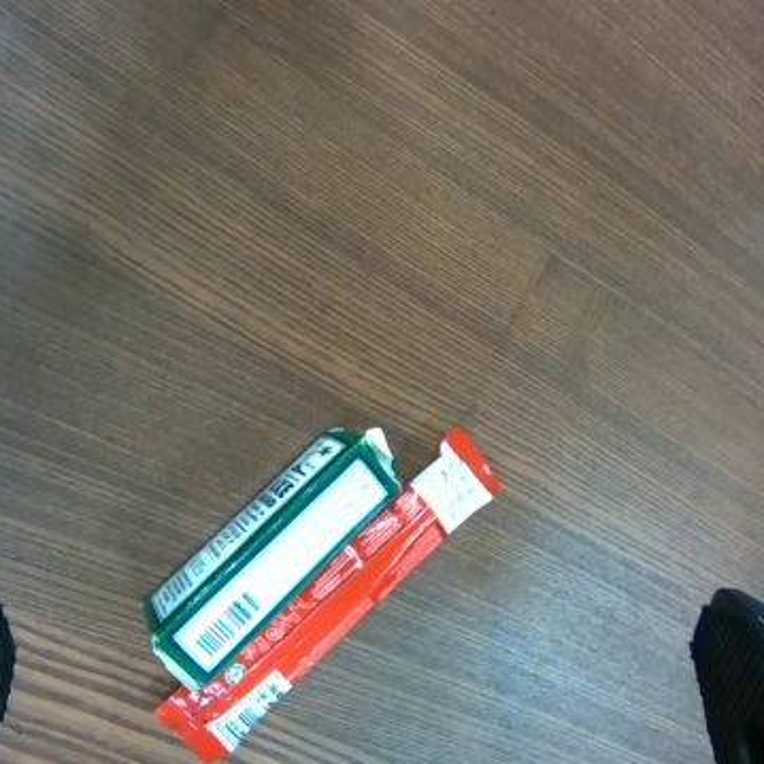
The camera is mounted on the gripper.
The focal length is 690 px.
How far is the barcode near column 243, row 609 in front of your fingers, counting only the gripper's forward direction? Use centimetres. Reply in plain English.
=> Along the gripper's pointing direction, the barcode near column 243, row 609 lies ahead of the fingertips by 10 cm.
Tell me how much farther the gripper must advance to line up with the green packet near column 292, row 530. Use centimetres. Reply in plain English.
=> The fingertips would come level with the green packet near column 292, row 530 after a forward move of 11 cm.
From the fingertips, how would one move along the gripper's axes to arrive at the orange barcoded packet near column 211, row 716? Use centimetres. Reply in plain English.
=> For the tool tip to get to the orange barcoded packet near column 211, row 716, move it 5 cm left, 14 cm down and 10 cm forward.
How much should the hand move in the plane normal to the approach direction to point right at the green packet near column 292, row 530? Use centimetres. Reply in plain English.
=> In the gripper frame, pointing the fingers straight at the green packet near column 292, row 530 calls for a shift of 2 cm left and 7 cm down.
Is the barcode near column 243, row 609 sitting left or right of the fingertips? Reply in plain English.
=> To line up with the barcode near column 243, row 609, the gripper must shift left.
